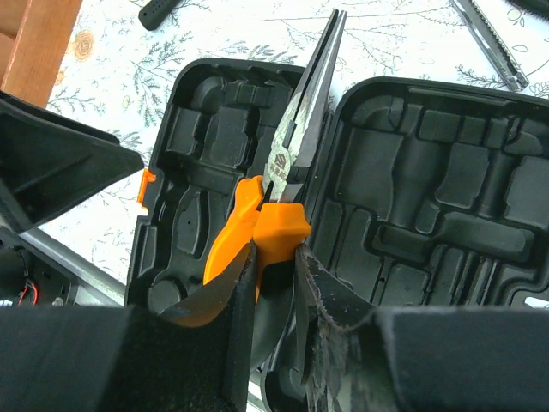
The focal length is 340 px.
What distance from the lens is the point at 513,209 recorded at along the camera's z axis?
0.191 m

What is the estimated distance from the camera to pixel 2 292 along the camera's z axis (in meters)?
0.386

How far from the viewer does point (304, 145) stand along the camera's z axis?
12.5 cm

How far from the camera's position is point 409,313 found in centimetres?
3.3

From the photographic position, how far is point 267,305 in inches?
5.68

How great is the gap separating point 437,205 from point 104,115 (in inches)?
13.95

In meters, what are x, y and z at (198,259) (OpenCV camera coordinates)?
(-0.070, 0.044, 0.299)

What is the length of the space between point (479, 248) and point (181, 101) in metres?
0.259

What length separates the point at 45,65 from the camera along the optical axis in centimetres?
39.9

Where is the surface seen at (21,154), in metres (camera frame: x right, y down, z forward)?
(-0.141, -0.031, 0.183)

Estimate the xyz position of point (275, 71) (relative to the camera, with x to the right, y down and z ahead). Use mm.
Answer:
(-1, -103, 249)

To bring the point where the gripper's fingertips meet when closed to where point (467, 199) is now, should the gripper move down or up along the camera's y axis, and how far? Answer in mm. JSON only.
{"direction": "up", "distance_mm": 25}

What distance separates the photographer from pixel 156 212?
0.298 meters

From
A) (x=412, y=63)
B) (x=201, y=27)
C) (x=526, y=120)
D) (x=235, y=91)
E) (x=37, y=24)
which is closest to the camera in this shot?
(x=526, y=120)

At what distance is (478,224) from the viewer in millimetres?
210

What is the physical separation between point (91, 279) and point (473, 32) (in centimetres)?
42.5

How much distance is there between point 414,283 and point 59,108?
44.2 centimetres

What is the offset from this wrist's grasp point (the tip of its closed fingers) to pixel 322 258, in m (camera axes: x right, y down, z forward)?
(0.032, 0.016, 0.090)

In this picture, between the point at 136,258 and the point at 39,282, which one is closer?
the point at 136,258

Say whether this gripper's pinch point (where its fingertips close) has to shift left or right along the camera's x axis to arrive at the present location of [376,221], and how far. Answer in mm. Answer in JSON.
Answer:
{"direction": "right", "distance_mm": 68}

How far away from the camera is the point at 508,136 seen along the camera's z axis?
20.7 centimetres

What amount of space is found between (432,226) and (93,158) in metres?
0.221

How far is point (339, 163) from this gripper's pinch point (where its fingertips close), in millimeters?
114

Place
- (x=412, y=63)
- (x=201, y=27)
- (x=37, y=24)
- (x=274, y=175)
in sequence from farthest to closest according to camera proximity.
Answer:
(x=37, y=24) → (x=201, y=27) → (x=412, y=63) → (x=274, y=175)

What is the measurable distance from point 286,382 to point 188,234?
14.4cm

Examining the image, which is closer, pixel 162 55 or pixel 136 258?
pixel 136 258

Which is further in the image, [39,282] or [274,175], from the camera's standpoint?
[39,282]
